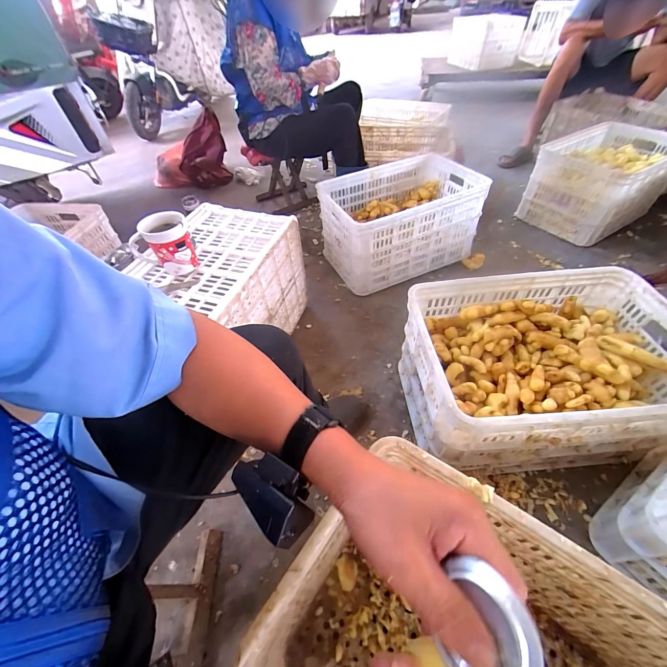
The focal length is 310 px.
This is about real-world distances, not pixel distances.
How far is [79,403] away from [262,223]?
2.347 ft

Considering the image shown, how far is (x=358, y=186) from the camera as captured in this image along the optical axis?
119.5 cm

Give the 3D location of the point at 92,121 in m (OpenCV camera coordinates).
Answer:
(-0.938, -0.824, 1.195)

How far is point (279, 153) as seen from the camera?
1.323 m

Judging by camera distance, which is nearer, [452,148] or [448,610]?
[448,610]

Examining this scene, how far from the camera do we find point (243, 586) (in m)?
0.597

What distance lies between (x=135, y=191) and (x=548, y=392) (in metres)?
2.290

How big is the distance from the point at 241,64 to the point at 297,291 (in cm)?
85.9

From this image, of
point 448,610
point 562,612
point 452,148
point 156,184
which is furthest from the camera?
point 156,184

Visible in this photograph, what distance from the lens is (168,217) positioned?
649 mm

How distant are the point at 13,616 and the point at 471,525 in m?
0.265

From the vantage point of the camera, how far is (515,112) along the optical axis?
204.8 centimetres

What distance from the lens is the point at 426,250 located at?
111.3cm

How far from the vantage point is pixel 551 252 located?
3.936 feet

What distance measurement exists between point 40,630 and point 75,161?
1.568m

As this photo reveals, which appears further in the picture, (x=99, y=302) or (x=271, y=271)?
(x=271, y=271)

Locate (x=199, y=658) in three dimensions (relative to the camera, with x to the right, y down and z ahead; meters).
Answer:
(-0.230, 0.556, 0.525)

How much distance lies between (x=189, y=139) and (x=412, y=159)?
1327 mm

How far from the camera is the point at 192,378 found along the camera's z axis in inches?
10.64

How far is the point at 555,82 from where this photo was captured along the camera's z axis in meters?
1.563

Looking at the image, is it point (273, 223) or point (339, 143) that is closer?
point (273, 223)

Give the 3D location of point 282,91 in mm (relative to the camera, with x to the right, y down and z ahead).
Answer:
(-187, -891, 1128)

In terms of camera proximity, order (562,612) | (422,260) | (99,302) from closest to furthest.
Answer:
1. (99,302)
2. (562,612)
3. (422,260)
